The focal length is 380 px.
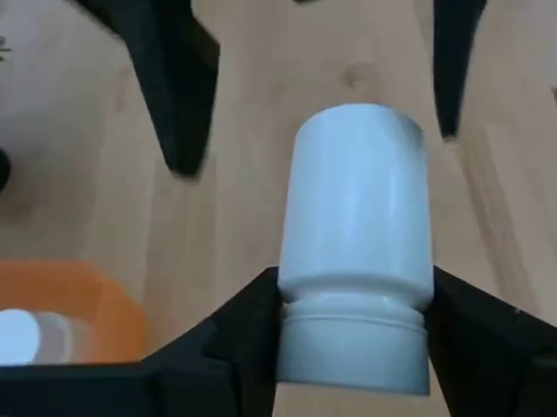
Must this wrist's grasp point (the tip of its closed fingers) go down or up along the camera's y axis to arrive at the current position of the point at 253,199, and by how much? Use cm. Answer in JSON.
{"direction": "up", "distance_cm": 2.7}

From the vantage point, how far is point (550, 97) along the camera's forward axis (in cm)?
28.5

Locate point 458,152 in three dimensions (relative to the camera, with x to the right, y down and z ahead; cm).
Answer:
(13.7, -4.3, 27.4)

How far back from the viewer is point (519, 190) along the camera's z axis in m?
0.256

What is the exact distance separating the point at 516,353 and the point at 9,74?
1.424ft

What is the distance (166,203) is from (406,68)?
0.225 meters

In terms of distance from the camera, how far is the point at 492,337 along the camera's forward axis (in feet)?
0.207

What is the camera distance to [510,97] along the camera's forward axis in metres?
0.289

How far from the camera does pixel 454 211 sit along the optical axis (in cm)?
25.6

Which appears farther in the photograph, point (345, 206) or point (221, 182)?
point (221, 182)

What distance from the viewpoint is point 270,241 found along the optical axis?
0.865 ft

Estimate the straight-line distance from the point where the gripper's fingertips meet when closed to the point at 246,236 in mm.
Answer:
165

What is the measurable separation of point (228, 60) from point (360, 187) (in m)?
0.284

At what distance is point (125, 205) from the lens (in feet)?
0.948

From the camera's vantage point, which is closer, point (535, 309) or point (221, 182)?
point (535, 309)

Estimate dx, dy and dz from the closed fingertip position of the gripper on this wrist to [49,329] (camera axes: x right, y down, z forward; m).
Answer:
(-0.129, 0.038, 0.080)

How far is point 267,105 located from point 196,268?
14.3 cm

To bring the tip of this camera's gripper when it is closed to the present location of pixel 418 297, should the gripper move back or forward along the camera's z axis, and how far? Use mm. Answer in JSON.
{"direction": "back", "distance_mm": 25}

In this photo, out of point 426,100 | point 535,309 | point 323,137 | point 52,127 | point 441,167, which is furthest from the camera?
point 52,127

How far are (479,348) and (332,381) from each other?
30 millimetres

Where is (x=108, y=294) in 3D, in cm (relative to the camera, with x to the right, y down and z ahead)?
(-9.6, 4.9, 22.1)

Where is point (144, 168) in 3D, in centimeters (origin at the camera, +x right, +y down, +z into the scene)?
(-10.3, -3.1, 30.0)

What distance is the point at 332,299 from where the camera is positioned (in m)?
0.083

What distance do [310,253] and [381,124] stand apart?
0.041 meters

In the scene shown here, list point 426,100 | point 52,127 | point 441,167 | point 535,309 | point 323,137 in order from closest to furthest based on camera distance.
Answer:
1. point 323,137
2. point 535,309
3. point 441,167
4. point 426,100
5. point 52,127

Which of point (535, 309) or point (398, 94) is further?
point (398, 94)

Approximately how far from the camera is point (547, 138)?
0.270 metres
